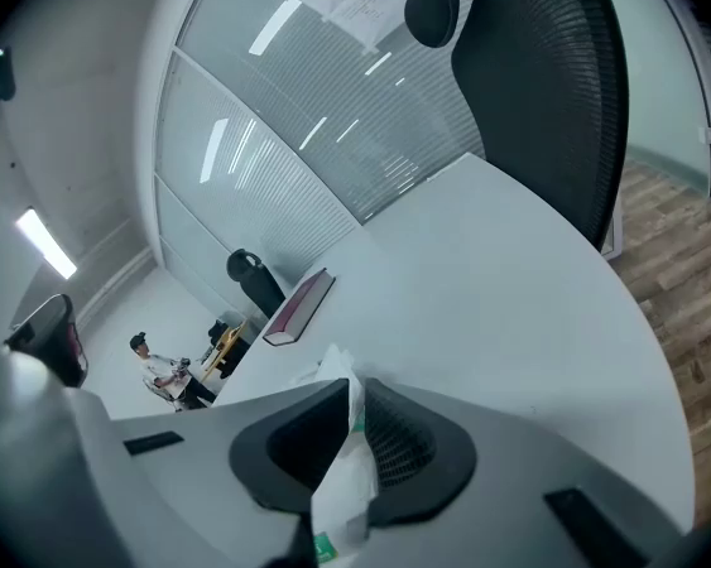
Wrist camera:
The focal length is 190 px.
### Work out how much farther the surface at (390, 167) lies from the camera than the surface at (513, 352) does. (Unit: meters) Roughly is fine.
0.58 m

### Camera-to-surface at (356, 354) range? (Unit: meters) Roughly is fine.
0.23 m

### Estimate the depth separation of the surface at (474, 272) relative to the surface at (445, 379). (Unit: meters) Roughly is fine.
0.06 m

